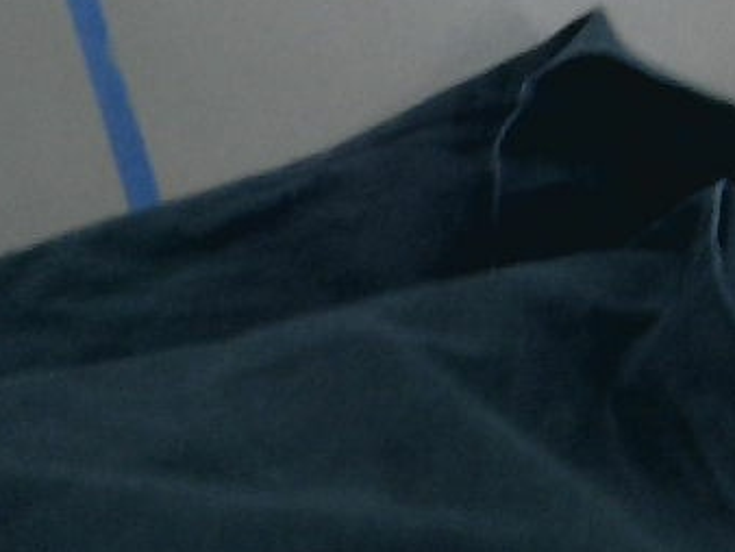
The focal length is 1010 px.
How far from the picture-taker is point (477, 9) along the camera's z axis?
0.281m

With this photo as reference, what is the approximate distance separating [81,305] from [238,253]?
0.047 metres

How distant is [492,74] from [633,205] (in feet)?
0.175

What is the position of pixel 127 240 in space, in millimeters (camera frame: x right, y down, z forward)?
(-69, -10, 289)

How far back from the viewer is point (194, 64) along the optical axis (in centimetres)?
29.0

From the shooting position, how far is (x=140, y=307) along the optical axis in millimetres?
283

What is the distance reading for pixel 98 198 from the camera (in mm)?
288

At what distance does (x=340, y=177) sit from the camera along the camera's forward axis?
0.284 m

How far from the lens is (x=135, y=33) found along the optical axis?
11.55 inches

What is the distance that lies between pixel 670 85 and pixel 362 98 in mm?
86

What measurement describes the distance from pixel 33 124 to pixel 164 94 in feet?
0.131

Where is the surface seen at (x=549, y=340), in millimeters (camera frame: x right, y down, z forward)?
(46, 16, 256)

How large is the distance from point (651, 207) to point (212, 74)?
0.425 feet

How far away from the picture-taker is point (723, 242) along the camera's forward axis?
0.258 metres

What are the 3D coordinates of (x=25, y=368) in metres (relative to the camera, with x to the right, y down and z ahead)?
(-0.095, 0.025, 0.279)

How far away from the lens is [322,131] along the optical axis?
0.924 ft

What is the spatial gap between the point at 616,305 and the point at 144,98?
145 millimetres

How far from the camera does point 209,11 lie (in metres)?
0.291
